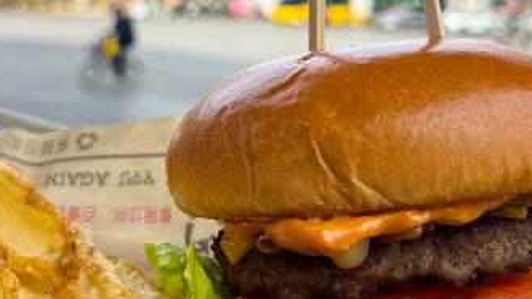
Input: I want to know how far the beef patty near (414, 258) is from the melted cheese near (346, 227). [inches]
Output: 0.8 inches
